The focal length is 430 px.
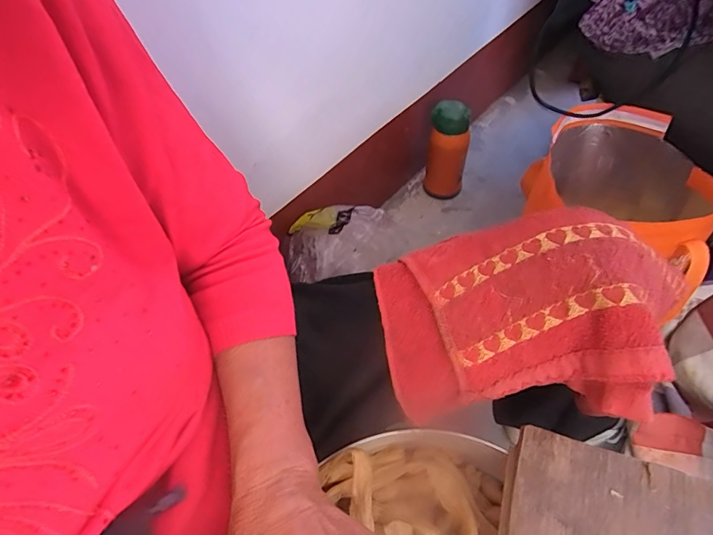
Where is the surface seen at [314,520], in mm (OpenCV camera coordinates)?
(-24, 142, 242)

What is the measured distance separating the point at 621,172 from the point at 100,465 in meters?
0.711

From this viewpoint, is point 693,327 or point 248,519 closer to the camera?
point 248,519

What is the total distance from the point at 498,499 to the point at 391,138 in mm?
611

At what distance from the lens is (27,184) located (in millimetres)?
165

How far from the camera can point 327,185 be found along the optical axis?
2.300 feet

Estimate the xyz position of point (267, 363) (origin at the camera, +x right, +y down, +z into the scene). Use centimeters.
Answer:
(-6.1, 6.6, 29.4)

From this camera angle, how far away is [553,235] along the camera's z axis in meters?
0.300

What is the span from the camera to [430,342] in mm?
326

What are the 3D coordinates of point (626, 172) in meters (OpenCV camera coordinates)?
(0.396, -0.139, 0.630)

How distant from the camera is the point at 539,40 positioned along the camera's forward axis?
34.90 inches

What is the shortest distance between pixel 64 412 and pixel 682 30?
774 mm

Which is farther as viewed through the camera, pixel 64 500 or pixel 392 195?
pixel 392 195

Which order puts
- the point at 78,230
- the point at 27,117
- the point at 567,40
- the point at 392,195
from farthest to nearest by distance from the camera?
the point at 392,195
the point at 567,40
the point at 78,230
the point at 27,117

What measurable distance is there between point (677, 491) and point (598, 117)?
50.2 cm

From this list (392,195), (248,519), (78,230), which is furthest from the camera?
(392,195)

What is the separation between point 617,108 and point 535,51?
394 millimetres

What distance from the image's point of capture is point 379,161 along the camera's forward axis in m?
0.816

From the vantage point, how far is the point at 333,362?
35.7 centimetres

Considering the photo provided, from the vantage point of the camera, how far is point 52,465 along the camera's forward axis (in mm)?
189

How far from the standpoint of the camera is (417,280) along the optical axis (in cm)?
33.9

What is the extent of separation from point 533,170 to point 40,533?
0.683 m
